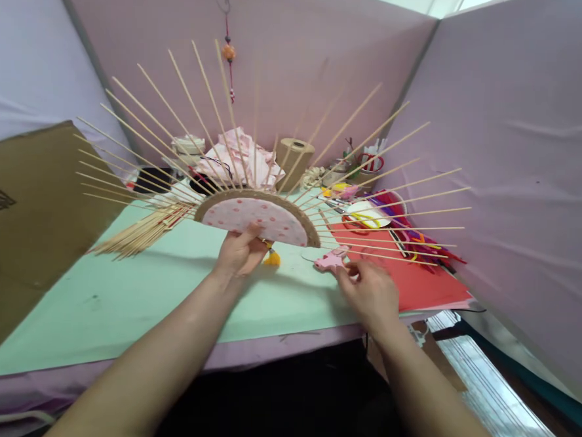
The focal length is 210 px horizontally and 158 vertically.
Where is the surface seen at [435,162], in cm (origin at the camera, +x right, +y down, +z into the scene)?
(36.1, -18.6, 48.4)

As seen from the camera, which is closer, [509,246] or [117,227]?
[509,246]

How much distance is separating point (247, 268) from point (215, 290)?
57mm

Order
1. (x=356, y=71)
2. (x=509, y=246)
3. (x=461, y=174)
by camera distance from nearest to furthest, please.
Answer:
(x=509, y=246)
(x=461, y=174)
(x=356, y=71)

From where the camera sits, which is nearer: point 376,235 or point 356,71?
point 376,235

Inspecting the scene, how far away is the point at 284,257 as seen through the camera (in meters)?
0.451

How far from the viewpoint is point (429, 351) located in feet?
2.191

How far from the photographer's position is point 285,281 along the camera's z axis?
16.01 inches

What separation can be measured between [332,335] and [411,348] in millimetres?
114

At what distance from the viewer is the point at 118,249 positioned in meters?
0.432

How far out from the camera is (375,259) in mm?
464

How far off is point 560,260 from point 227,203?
1.689 ft

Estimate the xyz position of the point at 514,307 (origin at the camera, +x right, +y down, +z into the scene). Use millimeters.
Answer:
(399, 210, 351)

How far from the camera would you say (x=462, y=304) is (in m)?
0.399

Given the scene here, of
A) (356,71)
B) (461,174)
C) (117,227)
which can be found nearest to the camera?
(461,174)

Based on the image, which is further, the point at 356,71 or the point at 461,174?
the point at 356,71

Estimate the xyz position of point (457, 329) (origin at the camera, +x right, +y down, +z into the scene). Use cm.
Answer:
(61.3, 53.8, 74.0)

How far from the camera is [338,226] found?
1.827 ft

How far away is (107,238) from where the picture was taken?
452 millimetres

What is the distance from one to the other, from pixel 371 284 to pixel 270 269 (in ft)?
0.657

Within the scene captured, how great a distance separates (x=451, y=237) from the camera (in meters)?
0.448

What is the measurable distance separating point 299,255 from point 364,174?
1.424 ft

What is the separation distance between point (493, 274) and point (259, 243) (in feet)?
1.471
